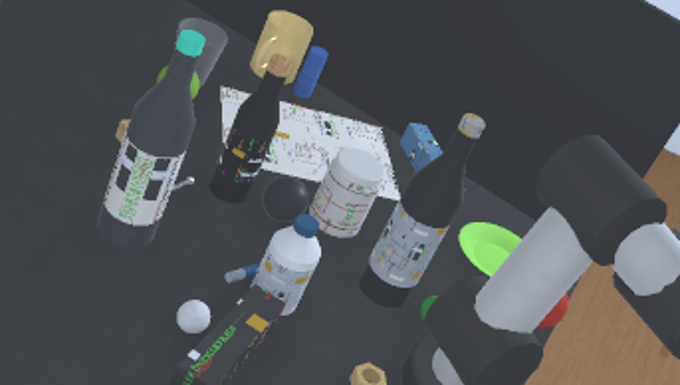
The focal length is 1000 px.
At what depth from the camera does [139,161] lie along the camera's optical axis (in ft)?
4.00

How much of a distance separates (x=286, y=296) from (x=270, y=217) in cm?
18.9

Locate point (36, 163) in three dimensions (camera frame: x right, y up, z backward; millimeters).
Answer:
(-407, 39, -1359)

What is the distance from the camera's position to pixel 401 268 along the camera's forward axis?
1358 mm

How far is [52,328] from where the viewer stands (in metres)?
1.15

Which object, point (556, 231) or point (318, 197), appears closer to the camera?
point (556, 231)

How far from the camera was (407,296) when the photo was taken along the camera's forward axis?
1402 millimetres

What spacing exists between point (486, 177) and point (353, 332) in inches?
29.19

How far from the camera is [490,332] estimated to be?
120.2 cm

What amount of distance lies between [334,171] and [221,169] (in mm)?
160

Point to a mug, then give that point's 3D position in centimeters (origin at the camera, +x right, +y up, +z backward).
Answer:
(282,42), at (-9.9, 25.8, -171.7)

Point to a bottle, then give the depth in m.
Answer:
(250, 135), 1.382 m

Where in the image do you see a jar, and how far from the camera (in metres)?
(347,193), 1.428 metres

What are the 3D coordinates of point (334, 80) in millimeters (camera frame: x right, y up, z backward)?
(-12, 231, -2059)

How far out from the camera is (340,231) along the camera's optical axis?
4.812 feet

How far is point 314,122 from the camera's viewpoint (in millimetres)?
1711

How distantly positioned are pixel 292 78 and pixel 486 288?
27.37 inches

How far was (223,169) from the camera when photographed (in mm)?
1426
